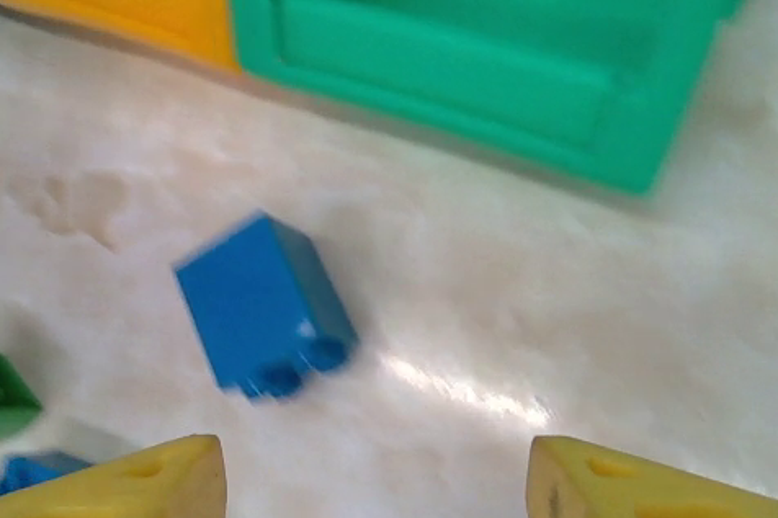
Which way — right or left — should the gripper move to line up with the blue brick located at 268,316?
A) right
B) left
Answer: B
Will moving the gripper forward by 100mm overshoot the blue brick located at 268,316 at the fingertips?
A) No
B) Yes
Answer: B
